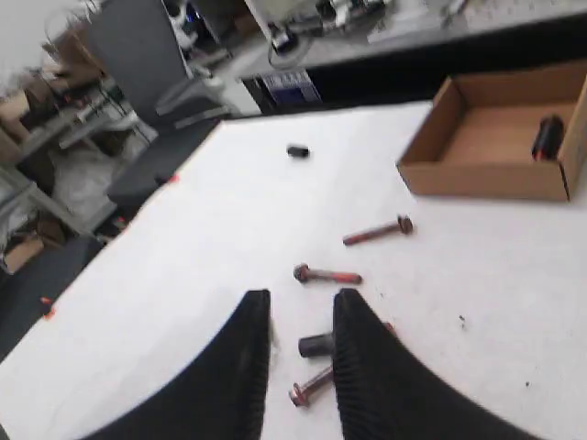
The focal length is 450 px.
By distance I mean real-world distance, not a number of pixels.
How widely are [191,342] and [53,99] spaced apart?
72.87 inches

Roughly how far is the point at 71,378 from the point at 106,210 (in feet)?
5.55

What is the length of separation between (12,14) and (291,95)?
2305mm

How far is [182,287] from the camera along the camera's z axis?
1.736 feet

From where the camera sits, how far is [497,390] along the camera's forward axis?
0.29 m

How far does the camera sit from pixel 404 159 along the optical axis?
1.428 ft

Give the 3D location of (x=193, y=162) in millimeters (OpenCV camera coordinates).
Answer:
(-178, -61, 753)

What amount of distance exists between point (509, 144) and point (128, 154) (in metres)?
2.12

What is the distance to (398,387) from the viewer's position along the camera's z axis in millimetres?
74

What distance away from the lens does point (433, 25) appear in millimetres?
547

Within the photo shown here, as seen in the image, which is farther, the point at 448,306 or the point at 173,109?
the point at 173,109

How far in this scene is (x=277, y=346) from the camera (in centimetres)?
39.9

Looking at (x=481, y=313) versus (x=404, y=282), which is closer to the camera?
(x=481, y=313)

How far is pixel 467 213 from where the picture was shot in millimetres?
400

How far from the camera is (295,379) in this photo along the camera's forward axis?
367mm

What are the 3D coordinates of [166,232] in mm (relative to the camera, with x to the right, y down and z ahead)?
(-188, 47, 638)

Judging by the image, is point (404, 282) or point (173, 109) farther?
point (173, 109)

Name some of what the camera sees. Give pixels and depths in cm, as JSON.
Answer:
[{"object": "sleeve", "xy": [316, 345], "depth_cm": 36.9}]
